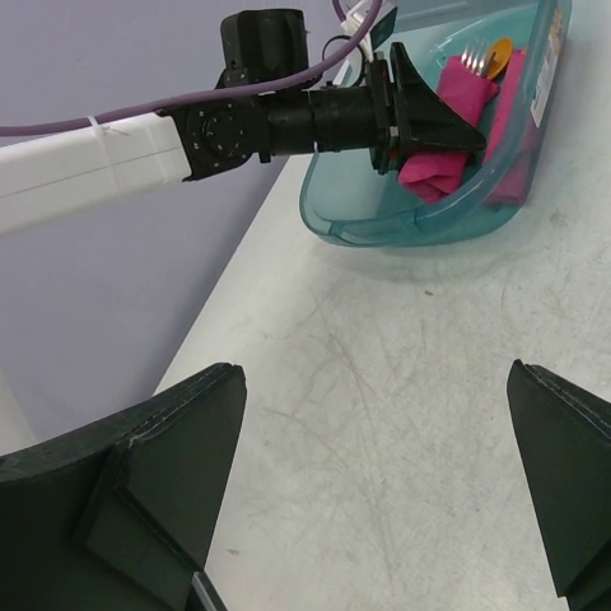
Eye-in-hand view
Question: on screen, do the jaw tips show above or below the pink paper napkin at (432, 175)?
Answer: In the frame, the jaw tips are below the pink paper napkin at (432, 175).

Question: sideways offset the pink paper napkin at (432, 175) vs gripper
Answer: For the pink paper napkin at (432, 175): 5.2 centimetres to the right.

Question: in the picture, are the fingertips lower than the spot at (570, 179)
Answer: Yes.

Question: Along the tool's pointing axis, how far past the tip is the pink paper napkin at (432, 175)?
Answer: Roughly 29.6 centimetres.

